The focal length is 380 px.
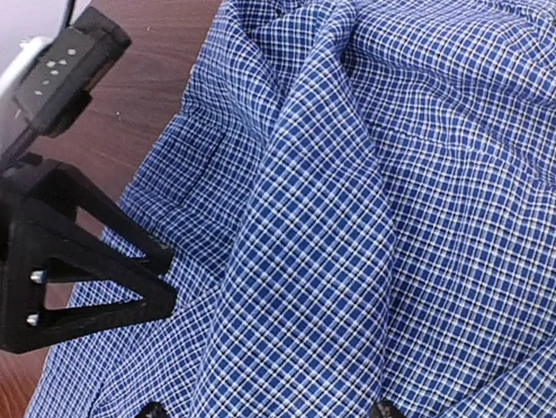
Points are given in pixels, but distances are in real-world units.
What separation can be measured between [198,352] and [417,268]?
12.4 cm

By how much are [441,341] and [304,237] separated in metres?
0.080

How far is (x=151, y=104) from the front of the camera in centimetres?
31.3

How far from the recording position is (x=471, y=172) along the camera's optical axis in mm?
170

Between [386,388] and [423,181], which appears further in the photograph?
[423,181]

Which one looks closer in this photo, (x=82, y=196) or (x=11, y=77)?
(x=11, y=77)

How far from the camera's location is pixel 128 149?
0.305 metres

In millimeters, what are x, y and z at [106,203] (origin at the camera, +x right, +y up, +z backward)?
(-88, 3, -184)

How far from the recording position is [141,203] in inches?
9.73

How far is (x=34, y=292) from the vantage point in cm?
13.0

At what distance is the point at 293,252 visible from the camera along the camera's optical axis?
16.5cm

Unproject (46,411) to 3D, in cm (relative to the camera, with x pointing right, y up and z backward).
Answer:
(-19.0, -16.7, -24.4)

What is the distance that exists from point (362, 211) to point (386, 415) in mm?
102

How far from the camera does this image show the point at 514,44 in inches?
6.17

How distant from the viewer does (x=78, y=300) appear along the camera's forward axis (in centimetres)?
25.0

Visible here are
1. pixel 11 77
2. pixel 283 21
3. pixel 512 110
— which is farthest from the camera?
pixel 283 21

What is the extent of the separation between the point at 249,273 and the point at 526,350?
0.131 m

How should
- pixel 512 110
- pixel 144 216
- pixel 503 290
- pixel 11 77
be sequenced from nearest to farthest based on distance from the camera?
pixel 11 77, pixel 503 290, pixel 512 110, pixel 144 216

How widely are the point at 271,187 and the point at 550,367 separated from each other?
0.471 ft

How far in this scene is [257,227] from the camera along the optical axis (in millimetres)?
167

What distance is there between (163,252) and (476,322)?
0.162 m

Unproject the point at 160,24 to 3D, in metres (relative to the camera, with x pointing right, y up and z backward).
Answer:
(-0.122, 0.195, -0.357)

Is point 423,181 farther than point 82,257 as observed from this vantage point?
Yes
